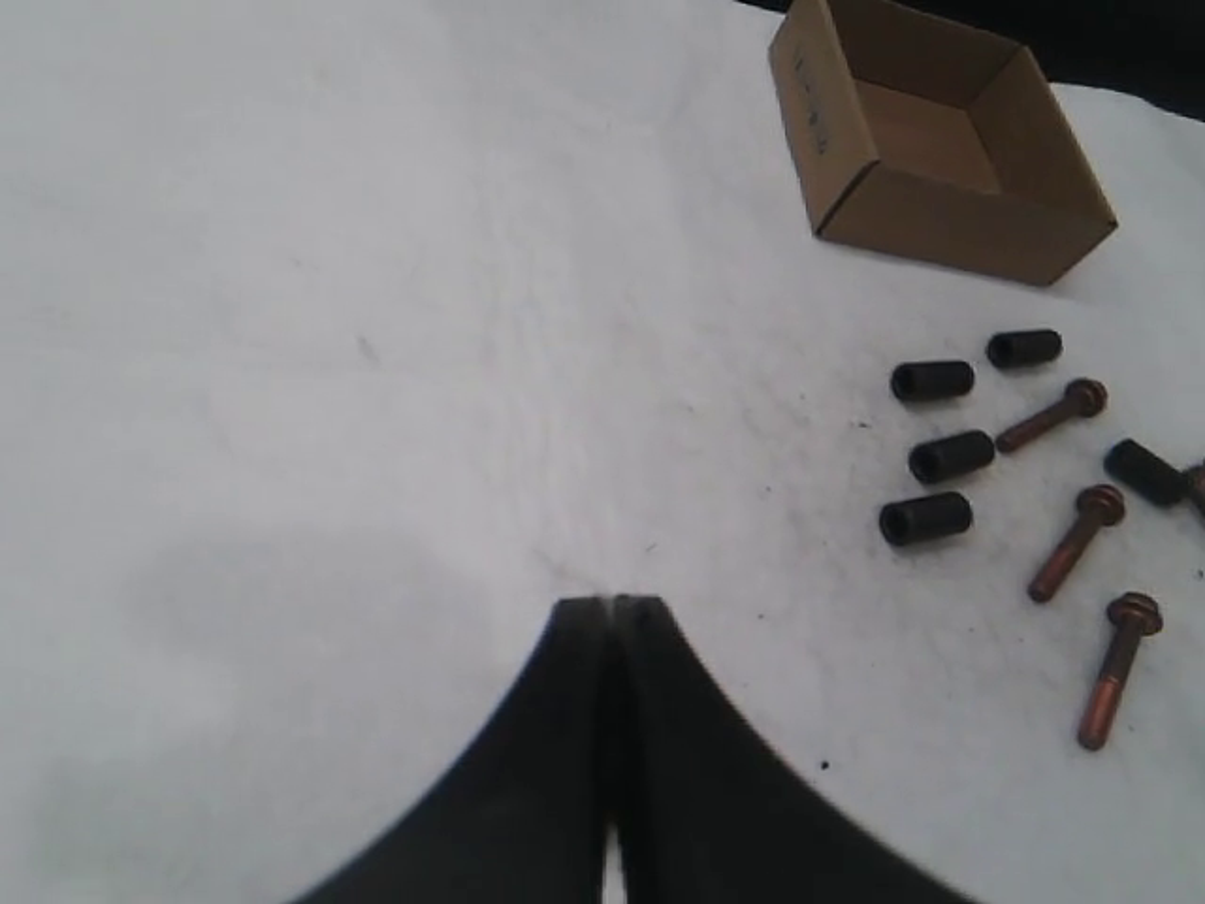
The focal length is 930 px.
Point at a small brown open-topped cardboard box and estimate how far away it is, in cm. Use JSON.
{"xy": [934, 149], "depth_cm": 55.0}
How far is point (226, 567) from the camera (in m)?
0.269
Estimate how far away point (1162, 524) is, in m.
0.432
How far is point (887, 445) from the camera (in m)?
0.396
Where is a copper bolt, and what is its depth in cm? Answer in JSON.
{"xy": [1136, 616], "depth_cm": 38.1}
